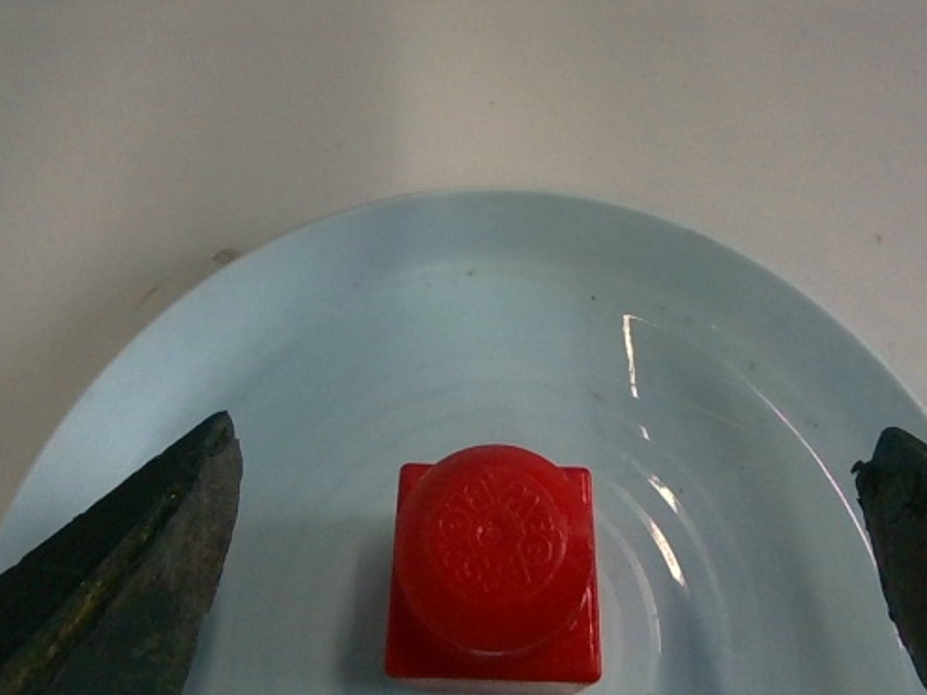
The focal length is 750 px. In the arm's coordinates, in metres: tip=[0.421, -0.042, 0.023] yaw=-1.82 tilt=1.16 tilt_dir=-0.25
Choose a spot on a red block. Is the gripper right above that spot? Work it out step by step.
Red block: at (493, 570)
Going straight down, the gripper lands at: (552, 448)
Error right in the picture ≈ -0.008 m
Error up in the picture ≈ -0.017 m
Picture right, in the arm's axes = (cos(yaw), sin(yaw)) = (cos(-1.82), sin(-1.82)) = (-0.247, -0.969)
Picture up, in the arm's axes = (-sin(yaw), cos(yaw)) = (0.969, -0.247)
Move = error right × picture right + error up × picture up = -0.008 × (-0.247, -0.969) + (-0.017) × (0.969, -0.247) = (-0.014, 0.012) m
New position = tip + move = (0.421, -0.042) + (-0.014, 0.012) = (0.407, -0.030) m
Distance to move = √((-0.014)² + 0.012²) = 0.018 m
Lined up (within 0.02 m)? 0.018 < 0.02, so yes
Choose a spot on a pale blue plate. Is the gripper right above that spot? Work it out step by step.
Pale blue plate: at (433, 317)
Going straight down, the gripper lands at: (552, 448)
Error right in the picture ≈ -0.023 m
Error up in the picture ≈ 0.052 m
Picture right, in the arm's axes = (cos(yaw), sin(yaw)) = (cos(-1.82), sin(-1.82)) = (-0.247, -0.969)
Picture up, in the arm's axes = (-sin(yaw), cos(yaw)) = (0.969, -0.247)
Move = error right × picture right + error up × picture up = -0.023 × (-0.247, -0.969) + 0.052 × (0.969, -0.247) = (0.056, 0.009) m
New position = tip + move = (0.421, -0.042) + (0.056, 0.009) = (0.477, -0.033) m
Distance to move = √(0.056² + 0.009²) = 0.057 m
Lined up (within 0.02 m)? 0.057 ≥ 0.02, so no
